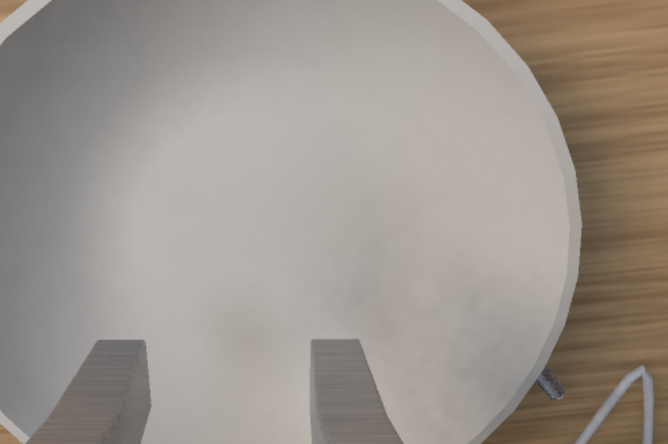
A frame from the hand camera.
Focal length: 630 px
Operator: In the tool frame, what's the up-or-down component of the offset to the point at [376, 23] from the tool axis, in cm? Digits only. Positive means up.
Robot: +6.1
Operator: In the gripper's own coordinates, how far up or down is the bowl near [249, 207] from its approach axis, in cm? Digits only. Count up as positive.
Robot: +0.8
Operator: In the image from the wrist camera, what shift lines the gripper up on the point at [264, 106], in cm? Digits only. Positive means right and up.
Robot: [+0.6, +3.8]
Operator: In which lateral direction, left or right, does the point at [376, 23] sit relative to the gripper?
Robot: right
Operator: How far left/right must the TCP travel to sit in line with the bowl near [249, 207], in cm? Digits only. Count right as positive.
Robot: +0.1
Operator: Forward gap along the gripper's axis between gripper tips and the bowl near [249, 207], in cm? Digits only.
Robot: 6.8
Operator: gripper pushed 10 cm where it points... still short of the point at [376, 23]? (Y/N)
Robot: N
